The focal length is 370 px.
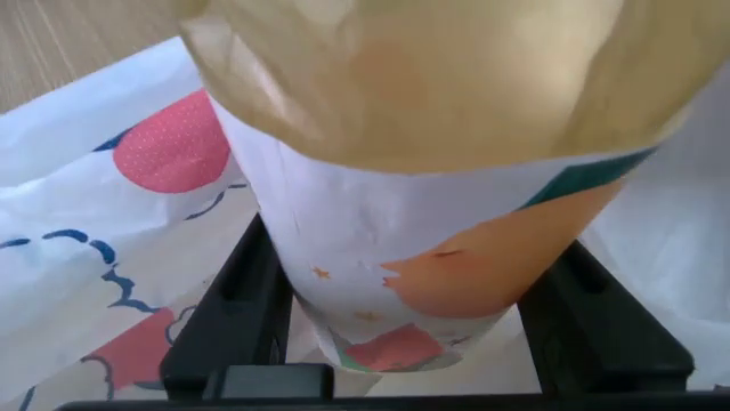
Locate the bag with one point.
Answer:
[114,228]

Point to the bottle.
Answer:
(457, 171)

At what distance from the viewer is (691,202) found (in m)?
0.143

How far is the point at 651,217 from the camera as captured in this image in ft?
0.476

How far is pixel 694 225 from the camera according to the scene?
141mm

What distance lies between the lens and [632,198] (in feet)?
0.484

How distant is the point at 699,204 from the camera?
0.466 feet

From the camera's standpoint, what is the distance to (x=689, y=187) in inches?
5.74
